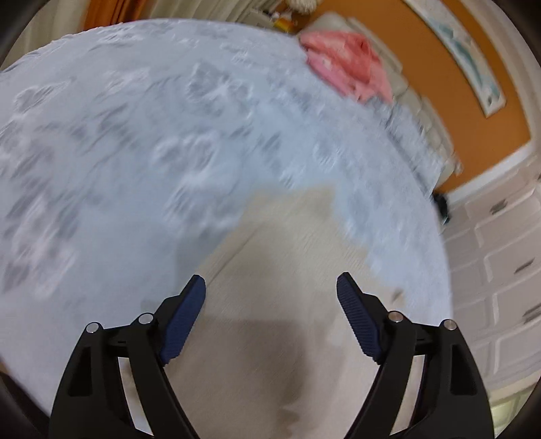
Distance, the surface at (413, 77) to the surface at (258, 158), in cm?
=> 197.2
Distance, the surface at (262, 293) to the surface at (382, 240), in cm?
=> 32.0
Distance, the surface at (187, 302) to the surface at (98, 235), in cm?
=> 10.5
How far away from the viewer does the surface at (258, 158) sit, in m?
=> 0.259
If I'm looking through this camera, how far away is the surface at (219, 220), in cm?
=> 19.3
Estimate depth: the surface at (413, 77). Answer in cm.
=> 117.9
